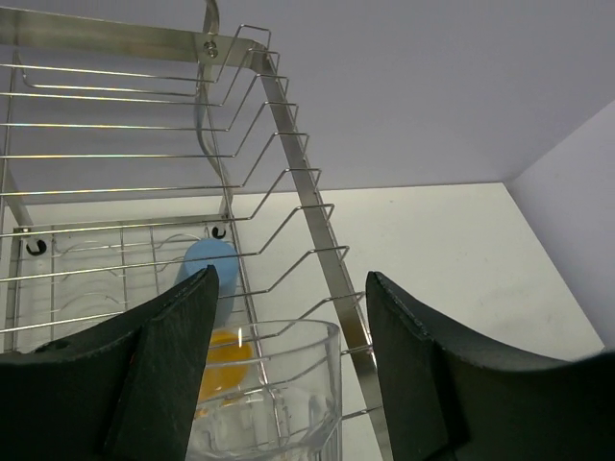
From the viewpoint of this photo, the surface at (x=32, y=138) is 18.1 in away.
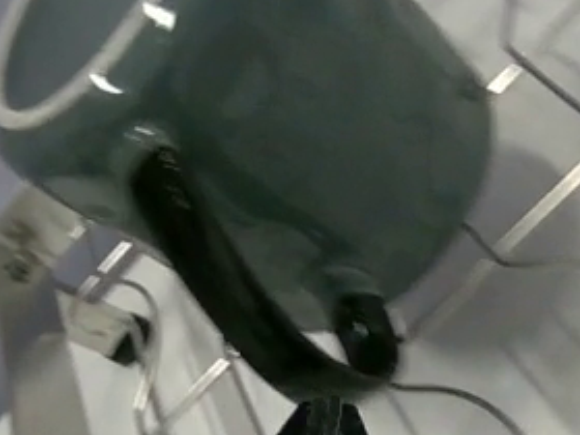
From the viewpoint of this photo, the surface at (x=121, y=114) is 6.1 in away.
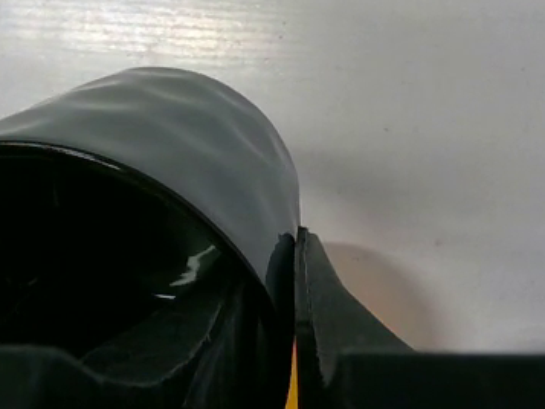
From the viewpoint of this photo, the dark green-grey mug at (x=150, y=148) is 4.4 in away.
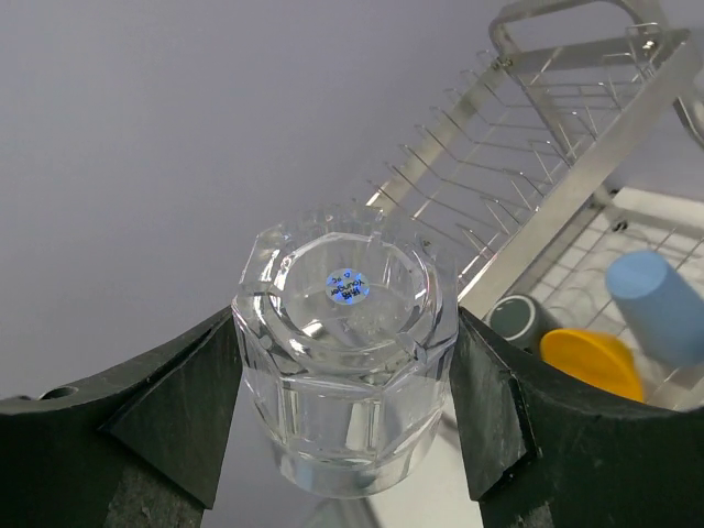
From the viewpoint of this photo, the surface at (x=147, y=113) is 19.9 in away.
